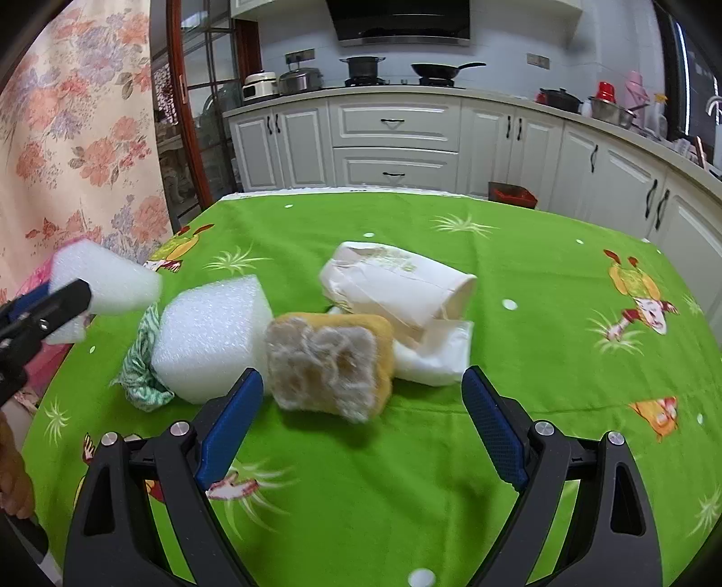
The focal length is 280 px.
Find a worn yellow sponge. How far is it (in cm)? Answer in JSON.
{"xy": [332, 363], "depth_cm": 12.4}
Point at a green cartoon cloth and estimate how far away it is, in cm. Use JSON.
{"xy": [590, 331], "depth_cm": 17.1}
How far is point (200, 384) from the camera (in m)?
0.131
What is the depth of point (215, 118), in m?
1.557
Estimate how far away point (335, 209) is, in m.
0.342
